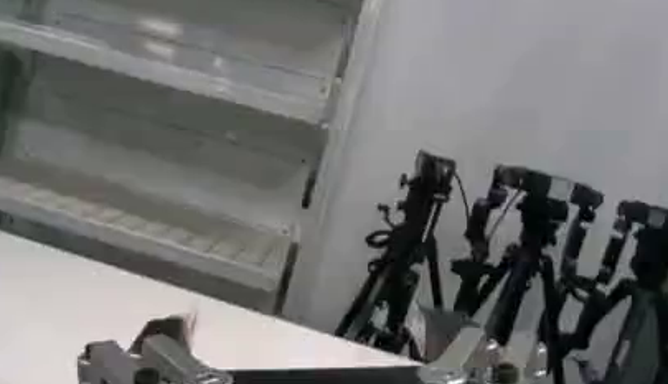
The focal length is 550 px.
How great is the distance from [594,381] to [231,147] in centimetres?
109.5

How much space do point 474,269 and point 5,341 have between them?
94.2cm

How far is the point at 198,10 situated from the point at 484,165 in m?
0.93

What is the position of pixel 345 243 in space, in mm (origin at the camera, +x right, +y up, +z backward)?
(31, -152, -1623)

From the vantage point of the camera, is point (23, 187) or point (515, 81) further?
point (515, 81)

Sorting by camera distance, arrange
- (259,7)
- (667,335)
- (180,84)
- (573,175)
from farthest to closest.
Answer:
(573,175) > (259,7) > (667,335) > (180,84)

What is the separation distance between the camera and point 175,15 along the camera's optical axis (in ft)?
4.89

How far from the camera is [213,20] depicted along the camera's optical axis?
4.885 feet

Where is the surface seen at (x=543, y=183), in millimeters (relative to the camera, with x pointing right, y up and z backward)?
(456, 17, -1231)

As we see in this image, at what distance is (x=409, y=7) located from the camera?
1.60 m

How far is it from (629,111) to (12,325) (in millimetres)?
1658

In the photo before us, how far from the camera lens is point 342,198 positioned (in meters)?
1.62

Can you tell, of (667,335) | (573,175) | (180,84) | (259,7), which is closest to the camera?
(180,84)

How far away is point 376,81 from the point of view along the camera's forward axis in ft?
5.28

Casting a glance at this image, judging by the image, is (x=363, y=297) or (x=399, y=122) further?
(x=399, y=122)

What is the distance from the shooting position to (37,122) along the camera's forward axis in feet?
4.98

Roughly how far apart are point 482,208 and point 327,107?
1.433 feet

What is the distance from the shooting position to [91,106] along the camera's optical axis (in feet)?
4.94

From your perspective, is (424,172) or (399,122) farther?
(399,122)

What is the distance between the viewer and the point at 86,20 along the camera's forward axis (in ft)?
4.93

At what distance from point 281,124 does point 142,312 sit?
2.931 feet

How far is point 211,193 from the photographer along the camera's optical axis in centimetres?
151.3

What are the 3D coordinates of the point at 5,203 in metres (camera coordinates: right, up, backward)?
(-0.734, -0.025, -1.165)
